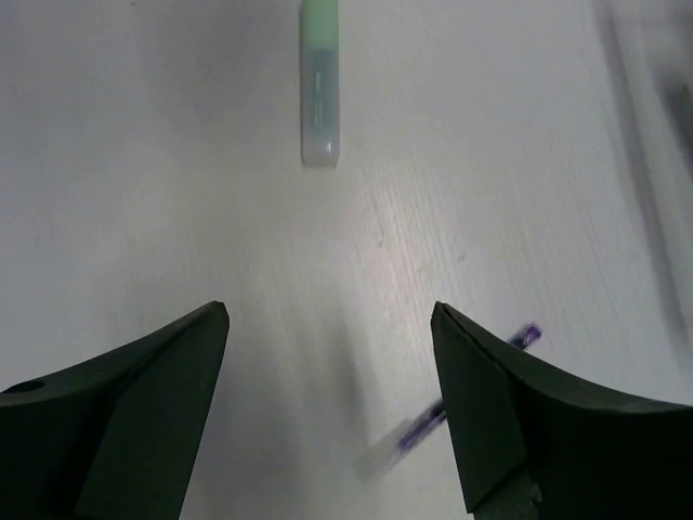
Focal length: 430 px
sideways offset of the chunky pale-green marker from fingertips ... Left by 0.4 inches
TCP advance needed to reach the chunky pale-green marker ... 7.6 inches
